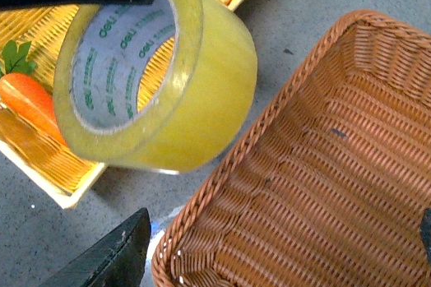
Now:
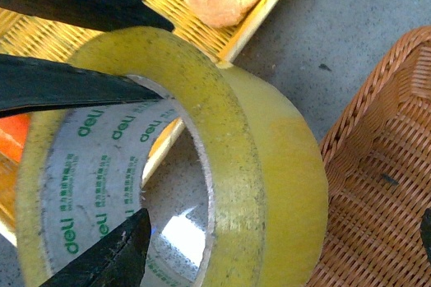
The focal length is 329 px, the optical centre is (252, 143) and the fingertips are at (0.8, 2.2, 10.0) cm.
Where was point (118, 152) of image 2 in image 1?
[123, 59]
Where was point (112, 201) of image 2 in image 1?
[117, 92]
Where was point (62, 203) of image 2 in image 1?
[85, 79]
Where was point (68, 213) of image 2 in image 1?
[88, 86]
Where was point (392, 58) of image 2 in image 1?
[333, 33]
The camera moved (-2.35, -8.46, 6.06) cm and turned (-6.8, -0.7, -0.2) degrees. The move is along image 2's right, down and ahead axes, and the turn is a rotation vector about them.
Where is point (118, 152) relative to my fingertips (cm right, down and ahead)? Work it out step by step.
Same point in image 1: (123, 59)
Lens distortion: small
With the camera's turn undone = (123, 59) rotated by (6.8, 0.7, 0.2) degrees = (123, 16)
Shift in y = 16 - 152 = -136 px
Pixels from centre = 16 - 143 = -127 px
Depth = (focal length * move down - pixels from centre * move ahead) / shift = (329 * (-8.46) - (-127) * 6.06) / (-136) = (-2783.34 - (-769.62)) / (-136) = -2013.72 / (-136) = 14.8 cm
Right of the camera = (x - centre x) * depth / focal length = (118 - 252) * 14.8 / 329 = -6.0 cm
Down from the camera = (y - centre y) * depth / focal length = (152 - 143) * 14.8 / 329 = 0.4 cm
From the fingertips = (right, down, depth) - fingertips = (-6.0, 0.4, 14.8) - (0.8, 2.2, 10.0) = (-6.8, -1.8, 4.8) cm
Between the fingers? no
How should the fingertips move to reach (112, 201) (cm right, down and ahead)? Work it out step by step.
Same point in image 1: (117, 92)
Lens distortion: small
With the camera's turn undone = (117, 92) rotated by (6.8, 0.7, 0.2) degrees = (118, 51)
Shift in y = 51 - 201 = -150 px
Pixels from centre = 51 - 143 = -92 px
Depth = (focal length * move down - pixels from centre * move ahead) / shift = (329 * (-8.46) - (-92) * 6.06) / (-150) = (-2783.34 - (-557.52)) / (-150) = -2225.82 / (-150) = 14.8 cm
Right of the camera = (x - centre x) * depth / focal length = (112 - 252) * 14.8 / 329 = -6.3 cm
Down from the camera = (y - centre y) * depth / focal length = (201 - 143) * 14.8 / 329 = 2.6 cm
From the fingertips = (right, down, depth) - fingertips = (-6.3, 2.6, 14.8) - (0.8, 2.2, 10.0) = (-7.1, 0.4, 4.8) cm
Between the fingers? no
